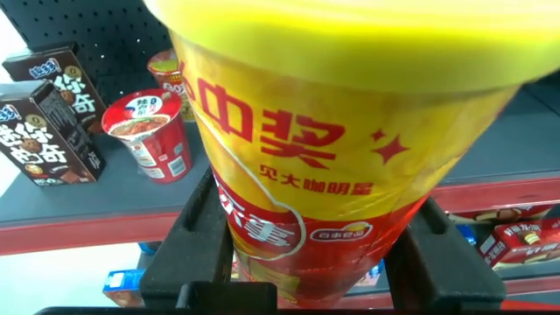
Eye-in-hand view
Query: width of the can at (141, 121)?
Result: roughly 7.7 cm
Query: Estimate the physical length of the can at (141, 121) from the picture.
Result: roughly 12.1 cm
